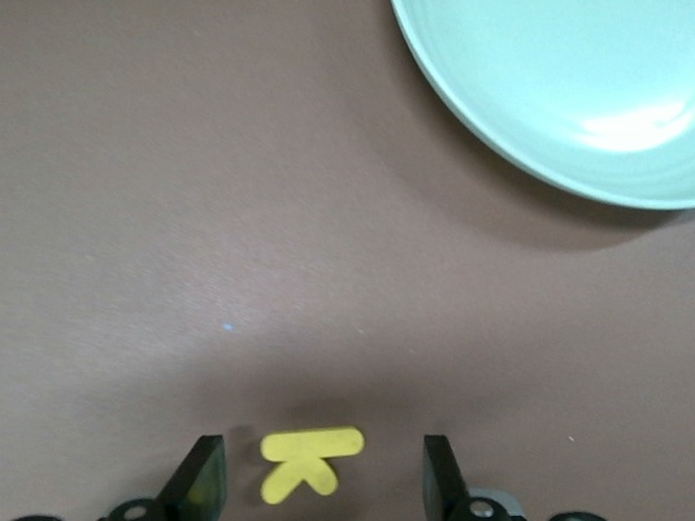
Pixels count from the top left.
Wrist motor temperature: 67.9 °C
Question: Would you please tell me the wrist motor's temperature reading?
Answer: The wrist motor's temperature reading is 67.9 °C.

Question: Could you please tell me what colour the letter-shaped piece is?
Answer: Yellow

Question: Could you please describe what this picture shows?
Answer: A yellow piece shaped like the letter K lies between two dark gripper fingers on a plain brownish-grey surface, with part of a shiny turquoise dish in the top right corner.

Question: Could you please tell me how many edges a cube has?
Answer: Twelve edges

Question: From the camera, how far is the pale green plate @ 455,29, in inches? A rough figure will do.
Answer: 8 inches

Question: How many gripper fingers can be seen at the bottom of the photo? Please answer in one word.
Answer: Two

